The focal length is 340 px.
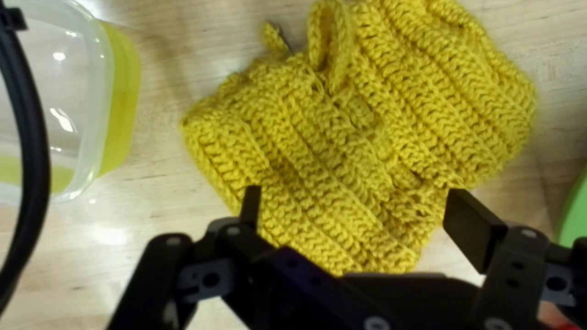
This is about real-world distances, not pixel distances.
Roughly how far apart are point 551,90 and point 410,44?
0.101m

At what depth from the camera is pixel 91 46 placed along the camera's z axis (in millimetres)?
171

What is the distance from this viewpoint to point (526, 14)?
0.695 ft

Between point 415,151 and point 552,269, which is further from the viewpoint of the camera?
point 415,151

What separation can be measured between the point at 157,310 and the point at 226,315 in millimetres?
207

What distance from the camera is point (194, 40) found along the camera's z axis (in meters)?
0.225

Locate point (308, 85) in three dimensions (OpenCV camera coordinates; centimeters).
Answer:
(0.8, -5.0, 20.5)

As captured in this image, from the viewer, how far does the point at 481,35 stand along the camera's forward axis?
0.204 meters

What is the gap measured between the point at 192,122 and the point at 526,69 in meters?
0.216

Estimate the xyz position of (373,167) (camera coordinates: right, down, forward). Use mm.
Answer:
(48, 1, 207)

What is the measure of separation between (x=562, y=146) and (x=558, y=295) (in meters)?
0.158

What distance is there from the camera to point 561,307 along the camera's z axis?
0.116m

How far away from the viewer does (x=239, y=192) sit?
0.686 feet

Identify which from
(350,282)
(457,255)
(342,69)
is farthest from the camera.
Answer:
(457,255)

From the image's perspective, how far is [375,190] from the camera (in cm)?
21.2

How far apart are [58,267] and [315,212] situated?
0.712 ft

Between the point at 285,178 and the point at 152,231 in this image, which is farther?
the point at 152,231

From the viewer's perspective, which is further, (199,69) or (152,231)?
(152,231)

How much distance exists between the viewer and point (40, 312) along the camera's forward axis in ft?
0.906

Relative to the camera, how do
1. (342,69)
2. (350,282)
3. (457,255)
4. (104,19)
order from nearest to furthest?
(350,282) → (342,69) → (104,19) → (457,255)

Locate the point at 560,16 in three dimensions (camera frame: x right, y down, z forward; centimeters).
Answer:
(16.6, -9.4, 21.1)

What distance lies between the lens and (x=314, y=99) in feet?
0.677

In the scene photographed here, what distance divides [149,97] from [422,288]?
0.701 ft
